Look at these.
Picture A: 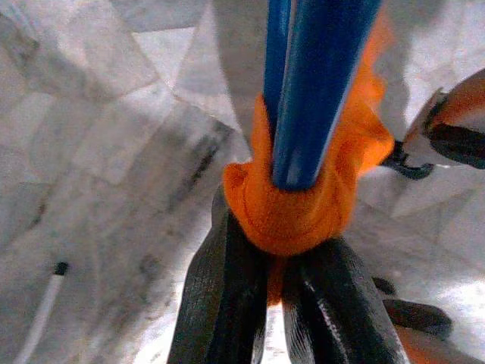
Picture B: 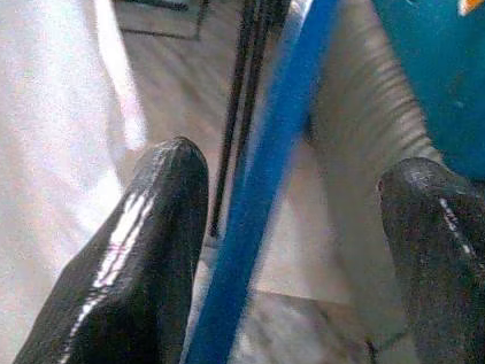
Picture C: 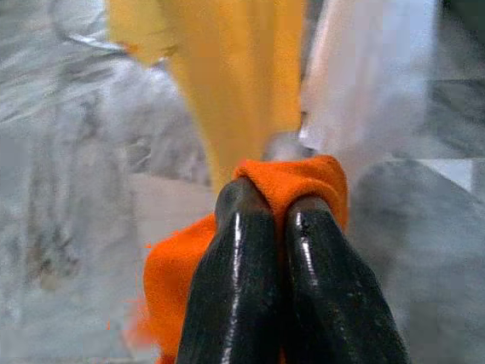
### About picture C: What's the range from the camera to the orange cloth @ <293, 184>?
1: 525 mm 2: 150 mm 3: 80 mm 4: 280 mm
3

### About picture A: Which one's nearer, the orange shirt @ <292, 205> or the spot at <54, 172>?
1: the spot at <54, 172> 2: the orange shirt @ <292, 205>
2

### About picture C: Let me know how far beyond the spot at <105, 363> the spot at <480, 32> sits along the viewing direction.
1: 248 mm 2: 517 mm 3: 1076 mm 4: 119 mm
1

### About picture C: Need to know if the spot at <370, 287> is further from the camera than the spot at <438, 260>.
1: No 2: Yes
1

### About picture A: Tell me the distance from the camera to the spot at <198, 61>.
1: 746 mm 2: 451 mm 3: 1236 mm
1

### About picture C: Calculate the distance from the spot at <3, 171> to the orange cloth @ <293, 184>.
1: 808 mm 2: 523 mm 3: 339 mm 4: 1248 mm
4

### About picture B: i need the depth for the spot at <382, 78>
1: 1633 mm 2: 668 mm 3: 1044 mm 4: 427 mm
2

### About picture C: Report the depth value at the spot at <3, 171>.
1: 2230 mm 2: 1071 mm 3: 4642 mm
2

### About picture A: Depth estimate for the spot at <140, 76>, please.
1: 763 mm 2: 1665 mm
1

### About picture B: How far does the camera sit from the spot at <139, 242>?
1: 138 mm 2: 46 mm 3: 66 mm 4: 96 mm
3

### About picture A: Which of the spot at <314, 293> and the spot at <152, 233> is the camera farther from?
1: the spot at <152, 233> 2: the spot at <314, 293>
1

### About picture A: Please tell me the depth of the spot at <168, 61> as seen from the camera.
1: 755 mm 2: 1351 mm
1

